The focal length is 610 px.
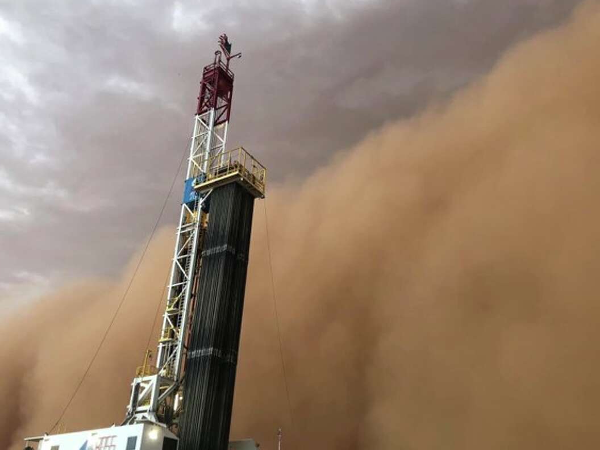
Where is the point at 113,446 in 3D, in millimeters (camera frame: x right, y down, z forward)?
(-8100, 9657, 26343)

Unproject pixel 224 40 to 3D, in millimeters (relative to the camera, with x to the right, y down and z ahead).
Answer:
(-5248, -12790, 42181)

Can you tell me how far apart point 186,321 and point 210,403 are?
5583mm

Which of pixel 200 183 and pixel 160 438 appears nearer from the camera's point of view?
pixel 160 438

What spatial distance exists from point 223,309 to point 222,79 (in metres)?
17.3

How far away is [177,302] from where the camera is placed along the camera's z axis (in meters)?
34.2

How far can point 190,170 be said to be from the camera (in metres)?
37.7

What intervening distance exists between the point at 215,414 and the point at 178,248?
411 inches

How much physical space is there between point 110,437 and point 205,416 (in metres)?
4.33

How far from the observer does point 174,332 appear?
3304 cm

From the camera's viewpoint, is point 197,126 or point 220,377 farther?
point 197,126

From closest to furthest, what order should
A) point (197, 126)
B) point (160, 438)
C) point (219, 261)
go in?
point (160, 438) < point (219, 261) < point (197, 126)

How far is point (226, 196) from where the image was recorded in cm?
3384

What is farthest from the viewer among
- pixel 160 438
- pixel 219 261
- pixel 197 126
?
pixel 197 126

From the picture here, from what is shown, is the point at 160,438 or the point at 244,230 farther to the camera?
the point at 244,230

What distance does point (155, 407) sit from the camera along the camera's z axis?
29.5 meters

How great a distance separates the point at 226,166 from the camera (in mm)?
34673

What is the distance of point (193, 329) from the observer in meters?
31.0

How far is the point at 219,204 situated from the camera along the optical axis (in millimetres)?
33802

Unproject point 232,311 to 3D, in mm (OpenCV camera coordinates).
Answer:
(-3473, 4469, 31252)

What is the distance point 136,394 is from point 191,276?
6.78 metres

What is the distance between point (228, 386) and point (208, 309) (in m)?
3.90

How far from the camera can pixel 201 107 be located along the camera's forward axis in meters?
40.3
